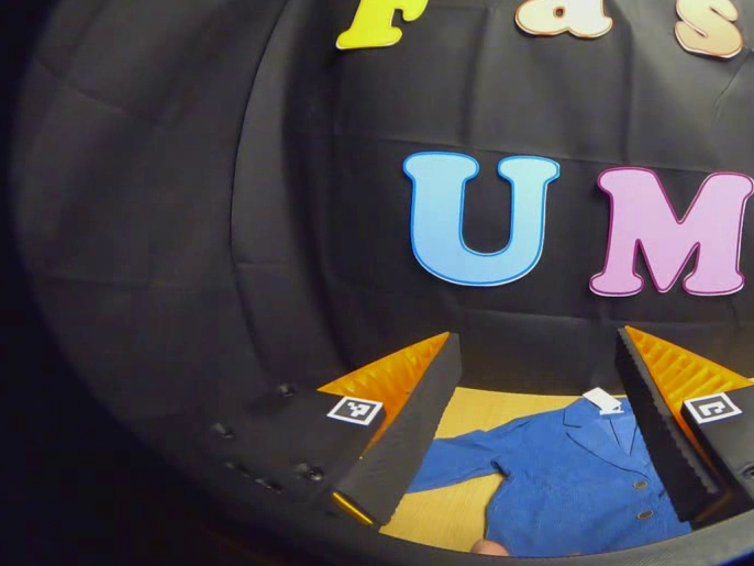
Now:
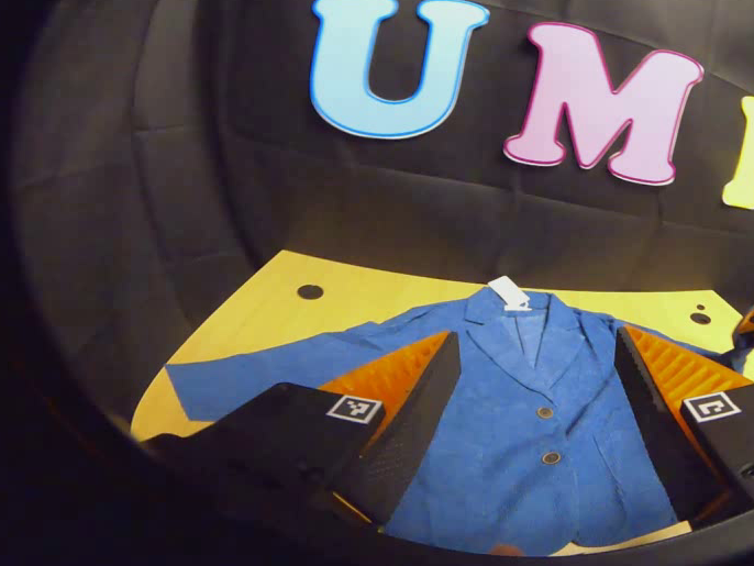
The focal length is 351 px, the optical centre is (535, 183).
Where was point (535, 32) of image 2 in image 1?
[603, 179]
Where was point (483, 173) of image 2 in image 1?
[573, 306]
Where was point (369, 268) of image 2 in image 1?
[473, 392]
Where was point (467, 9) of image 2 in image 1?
[540, 164]
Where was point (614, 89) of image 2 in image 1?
[679, 219]
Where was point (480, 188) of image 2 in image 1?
[573, 320]
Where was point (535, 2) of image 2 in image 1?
[598, 149]
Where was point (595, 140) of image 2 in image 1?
[668, 266]
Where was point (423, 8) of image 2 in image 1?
[502, 167]
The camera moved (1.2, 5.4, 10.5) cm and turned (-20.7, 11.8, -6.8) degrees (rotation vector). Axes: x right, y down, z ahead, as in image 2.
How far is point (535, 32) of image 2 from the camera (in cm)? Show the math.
Same point in image 1: (603, 179)
Lens distortion: too large to triangulate
Depth ~ 62.8 cm
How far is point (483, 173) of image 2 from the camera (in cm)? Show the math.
Same point in image 1: (573, 306)
Lens distortion: too large to triangulate
Depth ~ 69.9 cm
